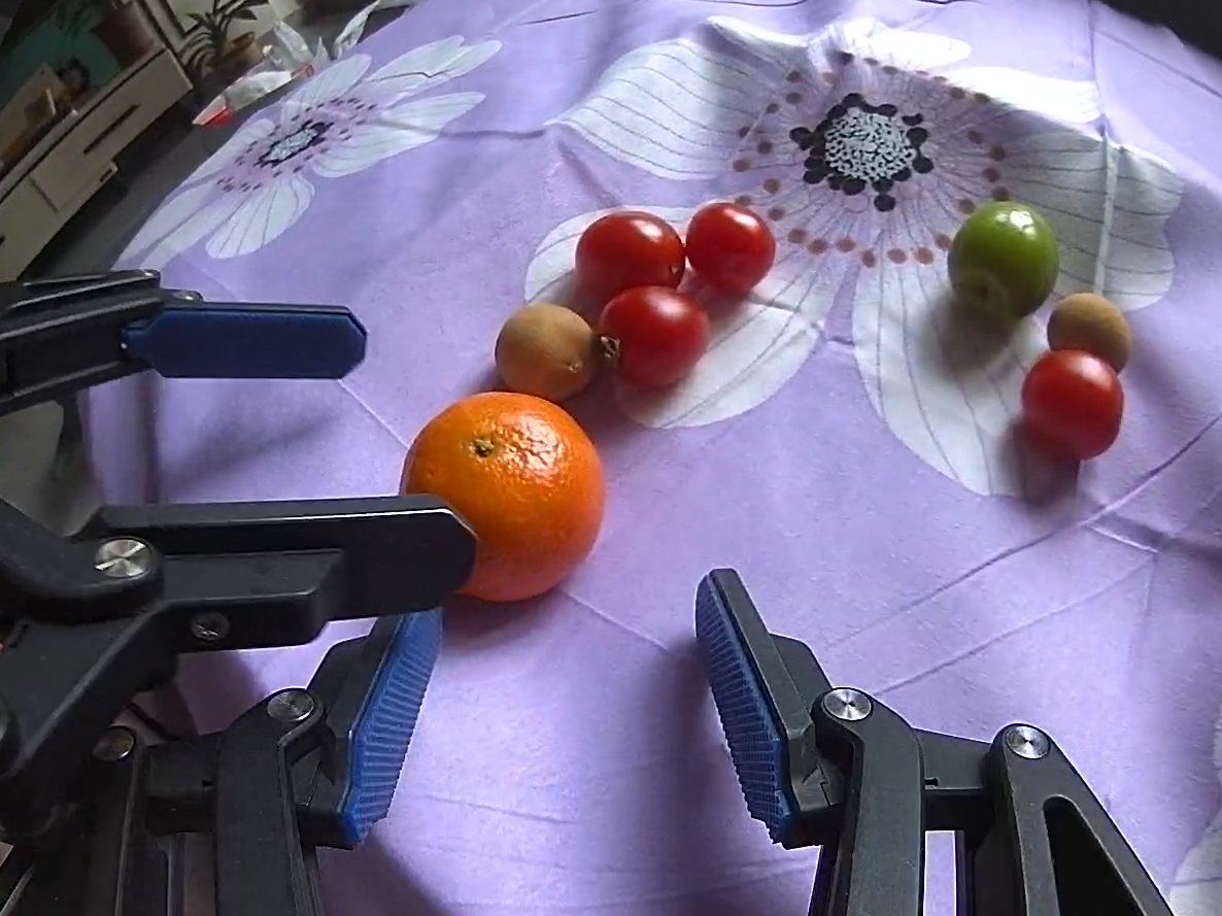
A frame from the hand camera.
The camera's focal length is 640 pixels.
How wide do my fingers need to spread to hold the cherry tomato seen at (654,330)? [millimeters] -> approximately 26 millimeters
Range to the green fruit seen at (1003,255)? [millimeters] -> approximately 137 millimeters
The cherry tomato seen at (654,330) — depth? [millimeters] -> approximately 156 millimeters
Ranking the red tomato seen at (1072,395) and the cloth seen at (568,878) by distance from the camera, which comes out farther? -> the red tomato
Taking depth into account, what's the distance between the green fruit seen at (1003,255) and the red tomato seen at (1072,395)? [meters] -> approximately 0.043 meters
